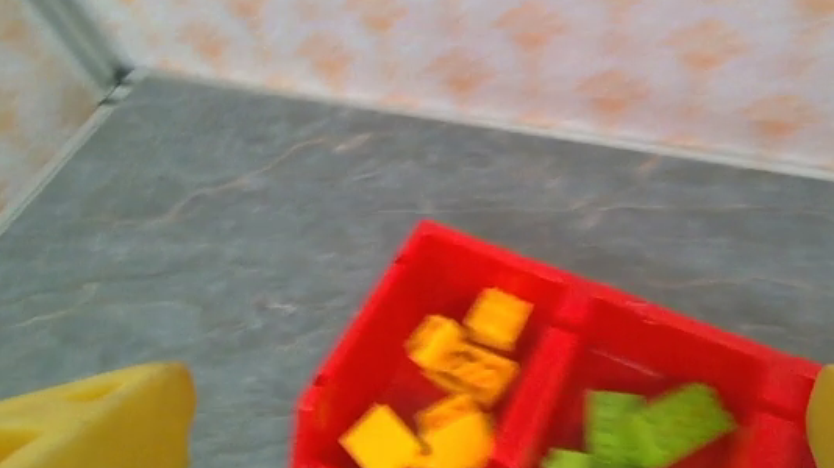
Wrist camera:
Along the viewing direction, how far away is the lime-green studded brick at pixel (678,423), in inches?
14.3 inches, roughly.

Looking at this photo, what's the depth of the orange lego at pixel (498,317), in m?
Looks like 0.411 meters.

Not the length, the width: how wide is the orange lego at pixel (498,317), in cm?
That'd be about 3.7 centimeters.

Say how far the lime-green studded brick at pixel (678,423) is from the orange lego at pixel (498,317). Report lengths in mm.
129 millimeters or so.

